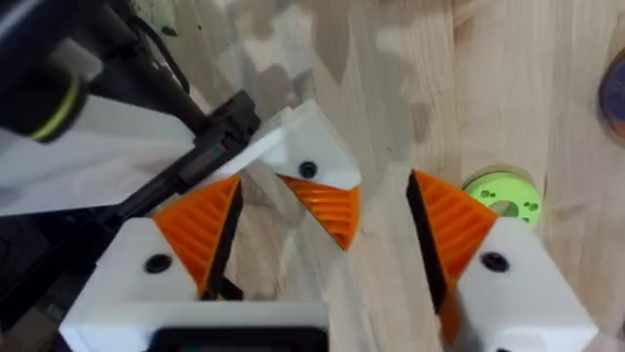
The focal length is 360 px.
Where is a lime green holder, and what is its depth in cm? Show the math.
Location: (495, 187)
Edges: (479, 177), (541, 214)
Size in the image = sqrt((541 - 479)^2 + (214 - 177)^2) = 72 px
Physical size ≈ 8.0 cm
Depth = focal length * physical size / size in the image = 360 * 8.0 / 72 = 40.0 cm
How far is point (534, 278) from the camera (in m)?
0.108
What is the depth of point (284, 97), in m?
0.368
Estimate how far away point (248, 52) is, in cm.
35.0
